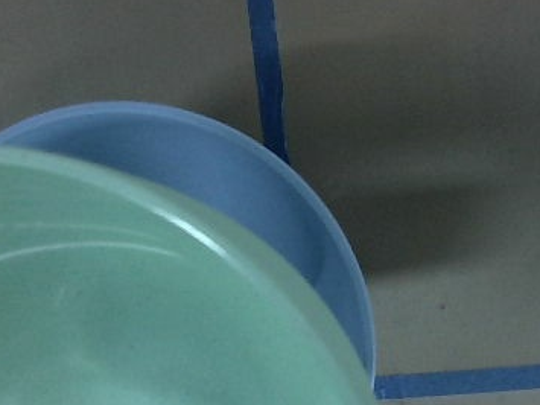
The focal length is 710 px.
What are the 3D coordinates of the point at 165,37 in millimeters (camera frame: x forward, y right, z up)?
(278, -40, 63)

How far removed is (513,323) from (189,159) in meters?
0.14

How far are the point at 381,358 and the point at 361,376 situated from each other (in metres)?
0.10

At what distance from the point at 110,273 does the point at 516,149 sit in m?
0.17

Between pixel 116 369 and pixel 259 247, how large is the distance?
0.08 m

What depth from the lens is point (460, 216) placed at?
0.878 ft

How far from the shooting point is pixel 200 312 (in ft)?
0.56

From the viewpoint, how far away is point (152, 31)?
0.912 ft

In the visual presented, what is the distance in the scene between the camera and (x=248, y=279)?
0.539 feet

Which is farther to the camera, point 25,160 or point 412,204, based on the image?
point 412,204

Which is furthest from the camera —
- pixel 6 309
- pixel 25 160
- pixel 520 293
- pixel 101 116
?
pixel 520 293

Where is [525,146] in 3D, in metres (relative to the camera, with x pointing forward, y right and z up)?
(0.262, 0.097, 0.021)

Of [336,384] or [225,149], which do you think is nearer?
[336,384]

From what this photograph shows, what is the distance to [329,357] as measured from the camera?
0.17 m

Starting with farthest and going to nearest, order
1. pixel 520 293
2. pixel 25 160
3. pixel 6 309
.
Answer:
pixel 520 293
pixel 6 309
pixel 25 160

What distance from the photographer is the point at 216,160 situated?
239 mm

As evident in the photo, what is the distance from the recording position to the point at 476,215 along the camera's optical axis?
0.875 ft

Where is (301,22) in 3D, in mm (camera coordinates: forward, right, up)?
(270, 12, 68)

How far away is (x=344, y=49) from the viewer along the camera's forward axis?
0.881 ft

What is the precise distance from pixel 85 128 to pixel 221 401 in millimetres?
105

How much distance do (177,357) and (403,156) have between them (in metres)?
0.13

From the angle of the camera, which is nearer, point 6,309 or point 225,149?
point 6,309

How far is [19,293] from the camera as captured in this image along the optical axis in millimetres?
173
